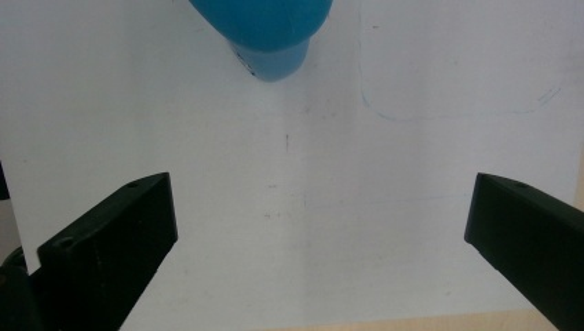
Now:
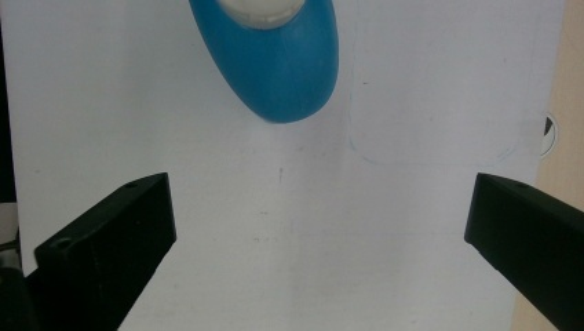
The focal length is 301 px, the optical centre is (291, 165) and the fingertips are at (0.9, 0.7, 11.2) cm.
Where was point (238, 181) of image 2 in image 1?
[242, 153]
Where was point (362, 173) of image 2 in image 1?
[378, 132]
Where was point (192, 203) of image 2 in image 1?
[193, 182]
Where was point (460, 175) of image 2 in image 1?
[492, 126]
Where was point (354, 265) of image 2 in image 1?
[375, 236]
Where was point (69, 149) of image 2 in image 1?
[55, 134]
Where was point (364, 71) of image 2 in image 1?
[373, 12]
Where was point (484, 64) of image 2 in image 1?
out of view
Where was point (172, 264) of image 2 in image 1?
[180, 249]
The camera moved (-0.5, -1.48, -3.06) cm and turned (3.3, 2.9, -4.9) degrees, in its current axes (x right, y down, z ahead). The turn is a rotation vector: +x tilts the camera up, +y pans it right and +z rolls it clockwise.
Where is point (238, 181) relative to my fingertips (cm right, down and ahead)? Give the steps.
Match in image 1: (242, 153)
Lens distortion: small
Without the rotation = (242, 153) rotated by (-3.3, -2.9, 4.9) degrees = (227, 165)
Shift in y = 165 − 181 = -16 px
Pixels from centre = 165 − 165 = 0 px
Depth = (focal length × move down − pixels from centre × move ahead) ÷ shift = (301 × (-1.48) − 0 × (-3.06)) ÷ (-16) = (-445.48 − 0) ÷ (-16) = -445.48 ÷ (-16) = 27.8 cm
Right of the camera = (x − centre x) × depth ÷ focal length = (238 − 291) × 27.8 ÷ 301 = -4.9 cm
Down from the camera = (y − centre y) × depth ÷ focal length = (181 − 165) × 27.8 ÷ 301 = 1.5 cm
Offset = (right, down, depth) − fingertips = (-4.9, 1.5, 27.8) − (0.9, 0.7, 11.2) = (-5.8, 0.8, 16.6) cm
If I closed now, would that point be between the fingertips? no
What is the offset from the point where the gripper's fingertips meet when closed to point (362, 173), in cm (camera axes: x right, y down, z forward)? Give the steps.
Match in image 1: (378, 132)
Lens distortion: small
Without the rotation = (378, 132) rotated by (-3.3, -2.9, 4.9) degrees = (363, 157)
Shift in y = 157 − 173 = -16 px
Pixels from centre = 157 − 165 = -8 px
Depth = (focal length × move down − pixels from centre × move ahead) ÷ shift = (301 × (-1.48) − (-8) × (-3.06)) ÷ (-16) = (-445.48 − 24.48) ÷ (-16) = -469.96 ÷ (-16) = 29.4 cm
Right of the camera = (x − centre x) × depth ÷ focal length = (362 − 291) × 29.4 ÷ 301 = 6.9 cm
Down from the camera = (y − centre y) × depth ÷ focal length = (173 − 165) × 29.4 ÷ 301 = 0.8 cm
Offset = (right, down, depth) − fingertips = (6.9, 0.8, 29.4) − (0.9, 0.7, 11.2) = (6.0, 0.1, 18.2) cm
If I closed now, would that point be between the fingertips? no
